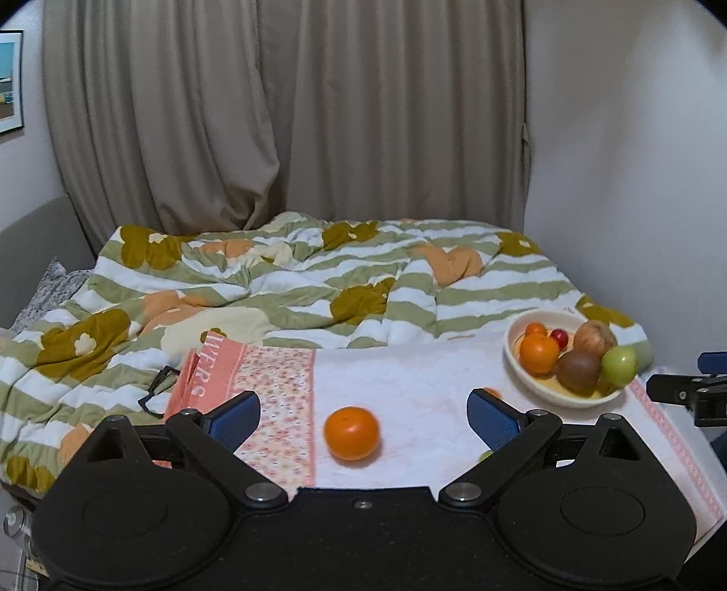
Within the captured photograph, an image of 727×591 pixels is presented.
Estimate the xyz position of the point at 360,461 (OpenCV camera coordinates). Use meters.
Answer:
(-0.004, 0.153, 0.338)

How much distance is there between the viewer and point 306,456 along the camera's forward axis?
0.345m

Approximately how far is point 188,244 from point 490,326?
97.1 cm

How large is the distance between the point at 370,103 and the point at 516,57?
2.295 feet

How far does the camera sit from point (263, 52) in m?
0.997

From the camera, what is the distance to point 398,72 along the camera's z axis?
1105 mm

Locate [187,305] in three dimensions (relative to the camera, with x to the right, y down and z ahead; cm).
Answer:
(-50.0, -3.5, 86.9)

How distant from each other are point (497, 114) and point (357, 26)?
725 mm

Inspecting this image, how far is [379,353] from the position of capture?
0.483 m

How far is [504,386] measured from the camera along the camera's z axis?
1.361ft

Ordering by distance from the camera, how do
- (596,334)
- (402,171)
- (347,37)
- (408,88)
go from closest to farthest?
(596,334) → (347,37) → (408,88) → (402,171)

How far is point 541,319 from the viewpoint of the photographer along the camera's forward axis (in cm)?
49.0

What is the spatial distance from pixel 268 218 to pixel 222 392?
1.155 metres

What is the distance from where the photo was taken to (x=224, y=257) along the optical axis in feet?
3.425

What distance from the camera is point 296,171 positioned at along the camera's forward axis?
1327mm

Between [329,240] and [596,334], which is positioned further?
[329,240]

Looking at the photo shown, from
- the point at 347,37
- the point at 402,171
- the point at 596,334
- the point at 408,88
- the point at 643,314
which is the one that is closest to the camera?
the point at 596,334

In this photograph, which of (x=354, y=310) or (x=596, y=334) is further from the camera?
(x=354, y=310)

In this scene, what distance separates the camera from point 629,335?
604 mm

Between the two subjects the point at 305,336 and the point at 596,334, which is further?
the point at 305,336

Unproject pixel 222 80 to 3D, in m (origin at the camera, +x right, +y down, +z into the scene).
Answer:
(-0.538, -0.902, 0.974)

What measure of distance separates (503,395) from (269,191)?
1.271 metres

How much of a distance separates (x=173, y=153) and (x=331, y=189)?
28.60 inches
